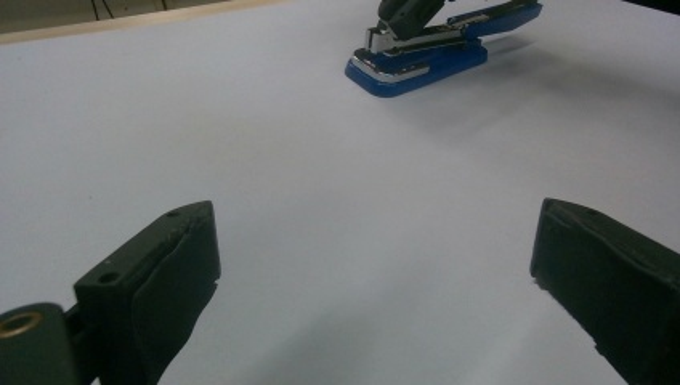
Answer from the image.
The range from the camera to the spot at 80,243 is 16.5 centimeters.
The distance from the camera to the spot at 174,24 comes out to 34.4 centimeters.
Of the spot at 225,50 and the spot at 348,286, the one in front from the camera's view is the spot at 348,286.
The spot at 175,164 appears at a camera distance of 20.6 centimeters.
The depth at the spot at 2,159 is 20.1 centimeters.
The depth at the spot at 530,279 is 16.4 centimeters.
